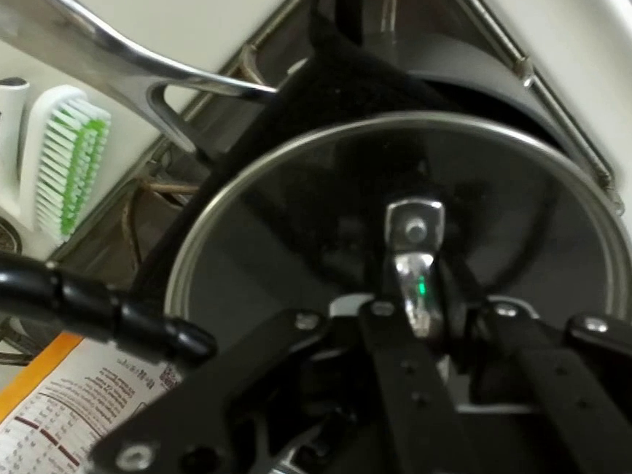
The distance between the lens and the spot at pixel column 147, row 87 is 186 mm.
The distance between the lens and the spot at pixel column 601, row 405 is 88 mm.
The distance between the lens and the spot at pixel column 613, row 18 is 277 mm.
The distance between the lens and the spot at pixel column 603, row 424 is 82 mm.
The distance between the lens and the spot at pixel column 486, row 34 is 290 mm.
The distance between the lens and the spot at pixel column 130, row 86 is 185 mm.
